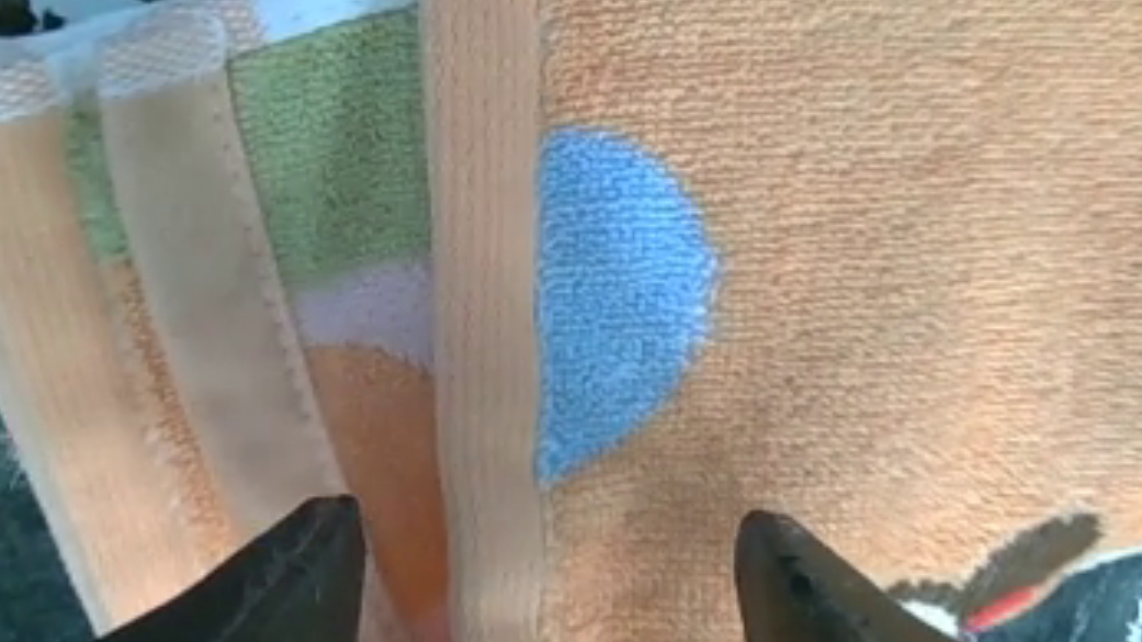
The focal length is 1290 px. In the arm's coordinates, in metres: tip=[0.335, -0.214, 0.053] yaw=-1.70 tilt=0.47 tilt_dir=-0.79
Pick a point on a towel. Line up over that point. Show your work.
Towel: at (1002, 162)
Where the gripper would land: (535, 516)
Error right in the picture ≈ 0.064 m
Error up in the picture ≈ 0.036 m
Picture right, in the arm's axes = (cos(yaw), sin(yaw)) = (cos(-1.70), sin(-1.70)) = (-0.129, -0.992)
Picture up, in the arm's axes = (-sin(yaw), cos(yaw)) = (0.992, -0.129)
Move = error right × picture right + error up × picture up = 0.064 × (-0.129, -0.992) + 0.036 × (0.992, -0.129) = (0.027, -0.068) m
Goal = tip + move = (0.335, -0.214) + (0.027, -0.068) = (0.362, -0.282) m
Length of the move = √(0.027² + (-0.068)²) = 0.073 m
Lined up before moving (within 0.02 m)? 0.073 ≥ 0.02, so no
